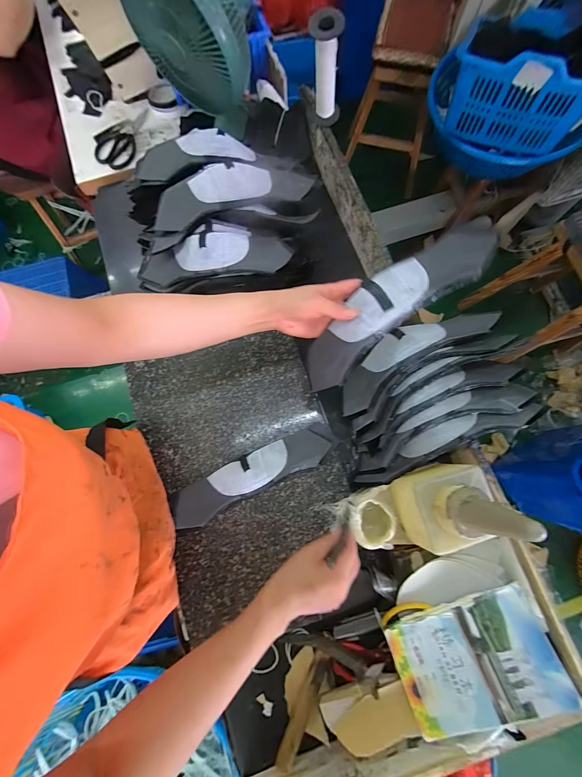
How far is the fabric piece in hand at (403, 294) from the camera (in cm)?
38.8
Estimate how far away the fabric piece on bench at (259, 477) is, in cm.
53.2
